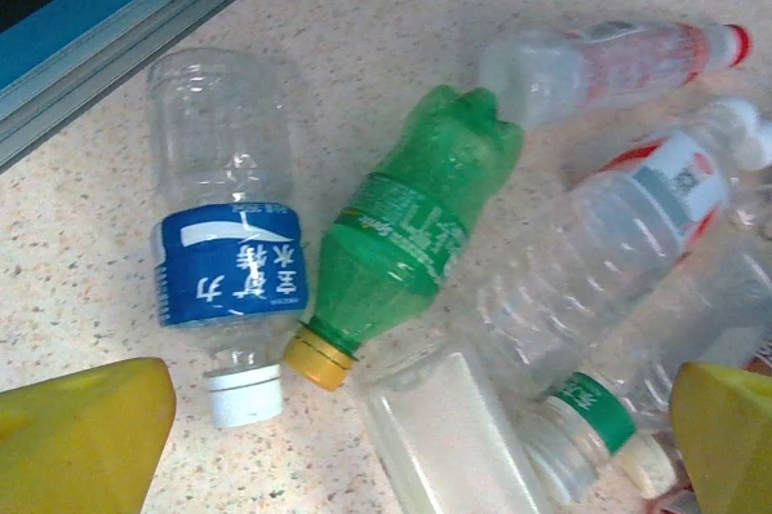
(1) Nudging the blue-labelled bottle at pixel (226, 243) sideways with fingers on its right side in the camera's view: away from the gripper or toward the gripper?
Solution: away from the gripper
(2) If the blue-labelled bottle at pixel (226, 243) and the green bottle at pixel (407, 224) traded places in a tray, with the green bottle at pixel (407, 224) moving to where the blue-labelled bottle at pixel (226, 243) is, which way in the image would the green bottle at pixel (407, 224) move, right or left?
Solution: left
